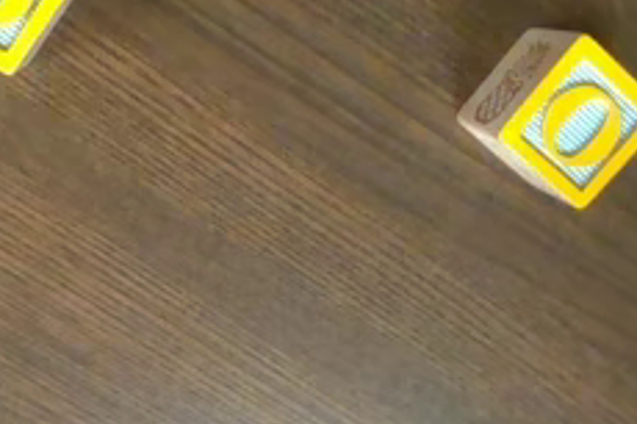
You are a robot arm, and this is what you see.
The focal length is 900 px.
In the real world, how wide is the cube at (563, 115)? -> Edge to edge, the cube at (563, 115) spans 4.1cm.
